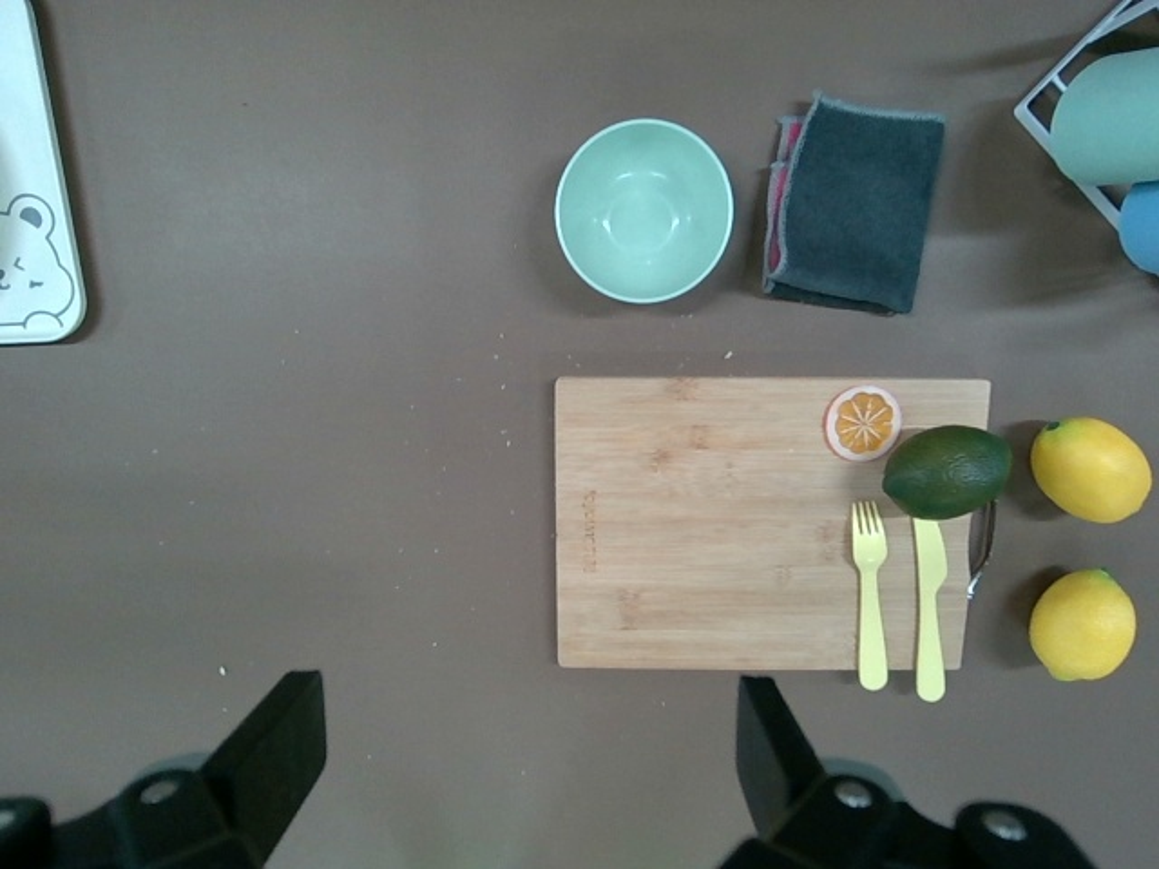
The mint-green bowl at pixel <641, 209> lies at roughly 50.8 centimeters from the camera.
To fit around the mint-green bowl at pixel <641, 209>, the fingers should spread 12.1 centimeters.
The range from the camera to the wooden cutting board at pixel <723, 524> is 54.8 centimeters.
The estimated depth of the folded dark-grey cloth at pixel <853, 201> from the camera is 49.8 centimeters.
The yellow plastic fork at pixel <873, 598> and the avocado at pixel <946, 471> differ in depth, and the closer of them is the avocado.
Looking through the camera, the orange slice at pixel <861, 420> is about 52.6 centimeters away.
